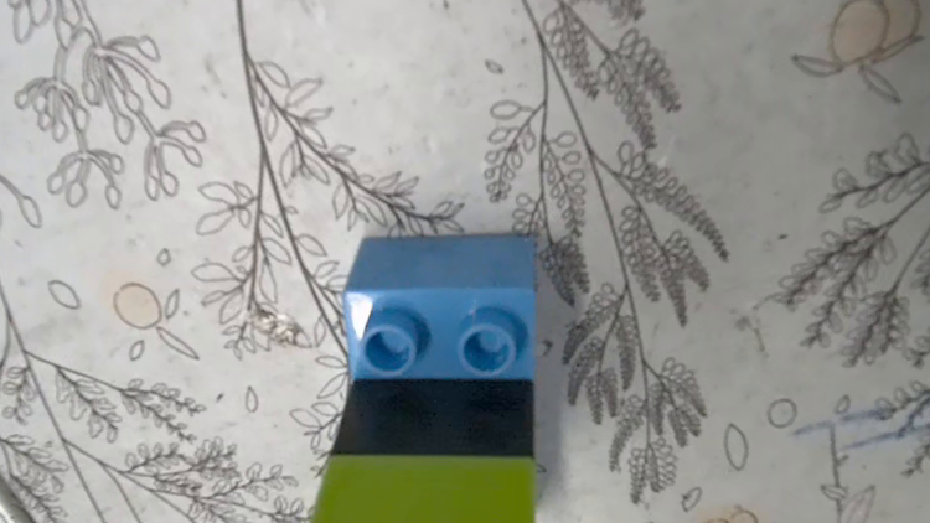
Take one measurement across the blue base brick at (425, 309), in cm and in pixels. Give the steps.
Actual size ~ 3.1 cm
Opposite edges: (342, 309), (536, 309)
Apparent size = 536 - 342 = 194 px
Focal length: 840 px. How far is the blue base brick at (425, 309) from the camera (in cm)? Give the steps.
Depth = focal length * actual size / apparent size = 840 * 3.1 / 194 = 13.4 cm
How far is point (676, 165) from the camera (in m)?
0.144
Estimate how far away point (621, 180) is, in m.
0.145
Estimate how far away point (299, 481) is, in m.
0.181
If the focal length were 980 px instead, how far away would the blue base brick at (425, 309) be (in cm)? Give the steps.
Depth = focal length * actual size / apparent size = 980 * 3.1 / 194 = 15.7 cm
